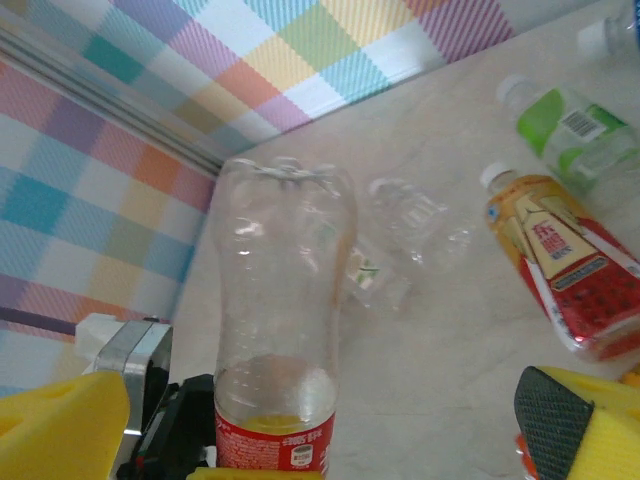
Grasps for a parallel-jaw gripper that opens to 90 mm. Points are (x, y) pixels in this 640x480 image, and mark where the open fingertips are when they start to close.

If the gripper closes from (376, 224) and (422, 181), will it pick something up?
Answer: Yes

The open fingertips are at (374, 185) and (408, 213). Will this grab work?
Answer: No

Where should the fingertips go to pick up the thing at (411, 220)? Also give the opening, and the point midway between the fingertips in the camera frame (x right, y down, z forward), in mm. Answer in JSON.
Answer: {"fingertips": [[384, 231], [424, 184]], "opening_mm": 72, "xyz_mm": [106, -40, 469]}

